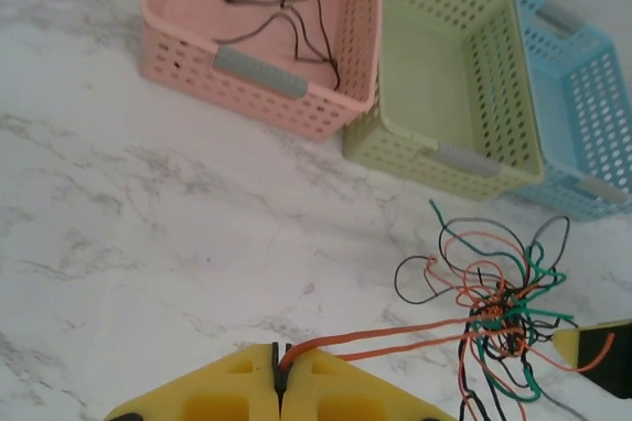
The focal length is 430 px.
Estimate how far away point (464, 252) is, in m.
0.488
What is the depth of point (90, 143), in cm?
36.0
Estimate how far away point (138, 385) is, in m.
0.315
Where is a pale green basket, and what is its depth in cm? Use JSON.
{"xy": [449, 125], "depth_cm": 54.6}
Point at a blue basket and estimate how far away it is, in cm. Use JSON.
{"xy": [581, 100], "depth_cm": 65.4}
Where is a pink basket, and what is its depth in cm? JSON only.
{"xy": [253, 77], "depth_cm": 35.5}
